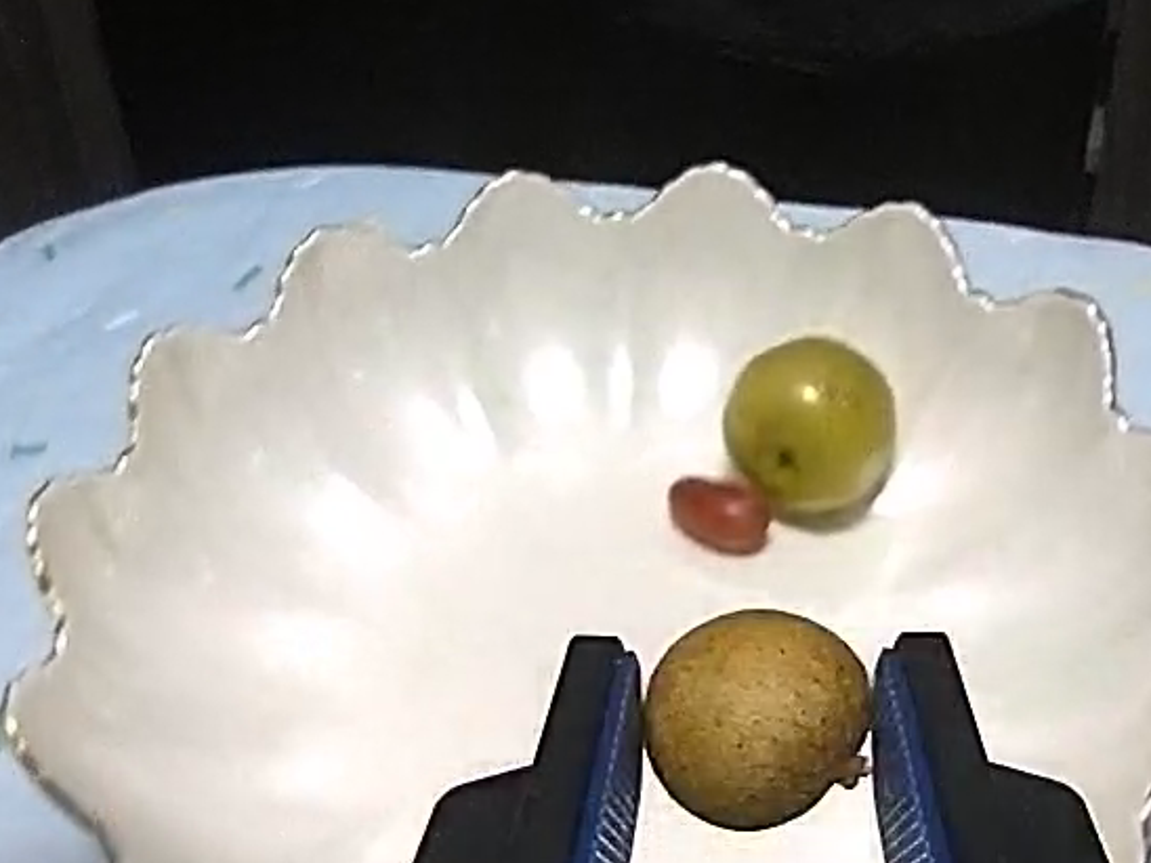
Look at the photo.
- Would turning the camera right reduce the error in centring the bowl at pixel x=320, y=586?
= no
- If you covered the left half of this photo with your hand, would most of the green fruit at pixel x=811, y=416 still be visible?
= yes
